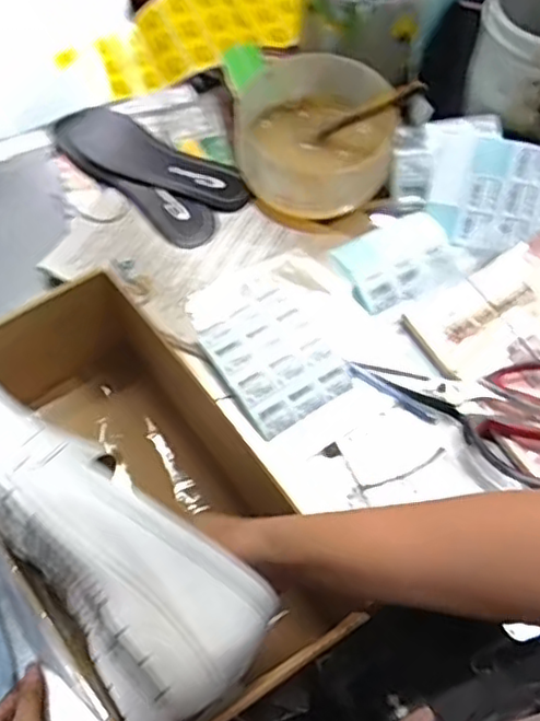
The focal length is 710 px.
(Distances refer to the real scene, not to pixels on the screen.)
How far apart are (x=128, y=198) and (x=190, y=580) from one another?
461 millimetres

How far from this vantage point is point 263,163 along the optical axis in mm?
675

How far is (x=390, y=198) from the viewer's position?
0.723 meters

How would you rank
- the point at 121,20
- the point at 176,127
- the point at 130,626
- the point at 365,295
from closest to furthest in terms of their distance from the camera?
the point at 130,626, the point at 365,295, the point at 176,127, the point at 121,20

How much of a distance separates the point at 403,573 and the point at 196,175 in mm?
498

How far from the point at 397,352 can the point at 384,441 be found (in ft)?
0.282

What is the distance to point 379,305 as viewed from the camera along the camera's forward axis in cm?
67.5

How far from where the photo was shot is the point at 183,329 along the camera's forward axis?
0.651 meters

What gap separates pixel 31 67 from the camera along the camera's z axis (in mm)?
846

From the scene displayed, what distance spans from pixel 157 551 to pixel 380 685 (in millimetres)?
904

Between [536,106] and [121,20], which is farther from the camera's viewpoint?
[121,20]

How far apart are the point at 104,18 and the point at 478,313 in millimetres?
574

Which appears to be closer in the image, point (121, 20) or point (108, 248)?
point (108, 248)

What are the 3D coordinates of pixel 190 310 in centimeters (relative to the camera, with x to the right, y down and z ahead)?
(-7.4, -4.3, 66.2)

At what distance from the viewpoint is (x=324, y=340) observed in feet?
2.115

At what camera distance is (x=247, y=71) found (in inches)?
31.21

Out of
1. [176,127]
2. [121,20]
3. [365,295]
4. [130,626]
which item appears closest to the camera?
[130,626]

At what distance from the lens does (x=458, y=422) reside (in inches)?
23.89

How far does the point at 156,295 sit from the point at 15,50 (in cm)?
39.4

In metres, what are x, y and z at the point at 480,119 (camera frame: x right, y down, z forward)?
(0.201, -0.225, 0.716)

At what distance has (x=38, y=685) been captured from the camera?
19.15 inches

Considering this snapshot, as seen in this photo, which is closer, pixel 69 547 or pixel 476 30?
pixel 69 547

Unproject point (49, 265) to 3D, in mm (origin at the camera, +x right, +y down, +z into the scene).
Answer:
(-209, -87, 680)
